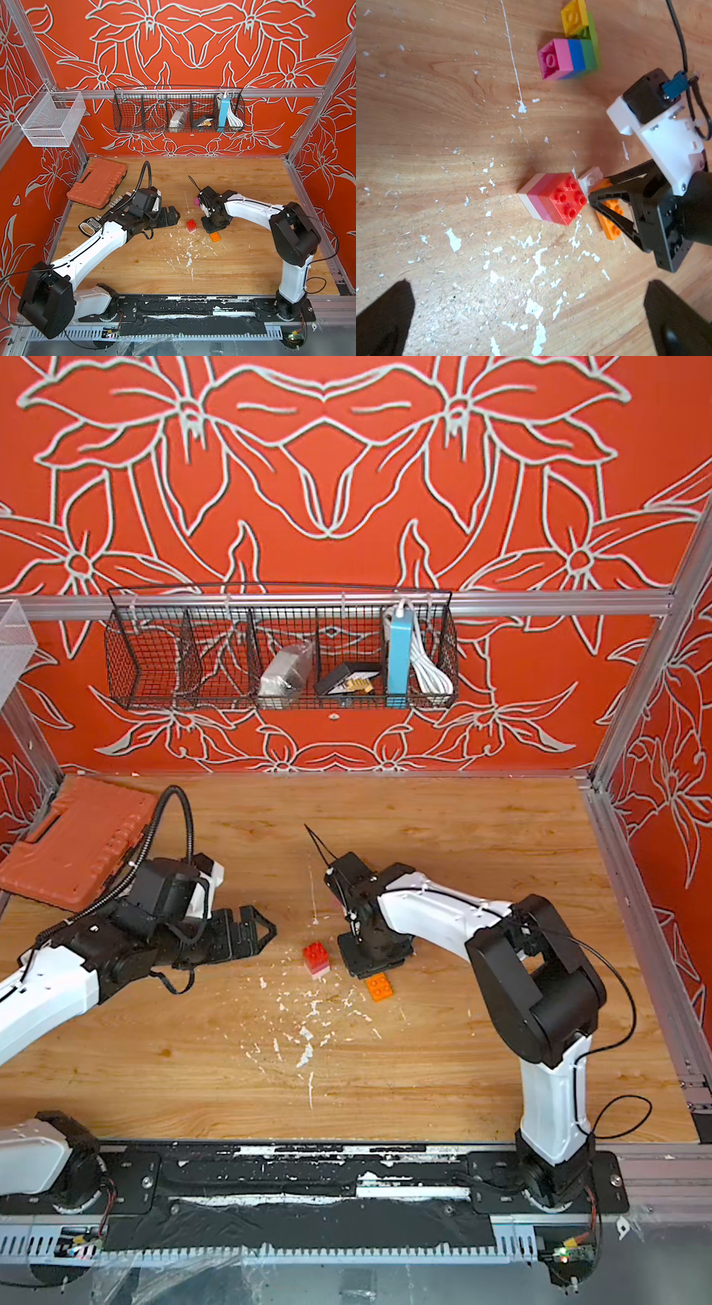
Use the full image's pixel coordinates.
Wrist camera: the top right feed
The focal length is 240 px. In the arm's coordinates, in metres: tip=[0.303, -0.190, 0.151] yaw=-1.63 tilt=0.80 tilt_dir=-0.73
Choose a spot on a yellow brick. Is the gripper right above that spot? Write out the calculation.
Yellow brick: at (573, 13)
Where the gripper would land: (445, 237)
Gap right in the image ~ 0.134 m
Gap up in the image ~ 0.231 m
Image right, in the arm's axes = (cos(yaw), sin(yaw)) = (cos(-1.63), sin(-1.63)) = (-0.059, -0.998)
Image up, in the arm's axes = (-sin(yaw), cos(yaw)) = (0.998, -0.059)
Move = gap right * image right + gap up * image up = 0.134 * (-0.059, -0.998) + 0.231 * (0.998, -0.059) = (0.223, -0.147) m
New position = tip + move = (0.303, -0.190) + (0.223, -0.147) = (0.526, -0.337) m
Length of the move = sqrt(0.223**2 + (-0.147)**2) = 0.267 m
Lined up (within 0.02 m)? 0.267 >= 0.02, so no
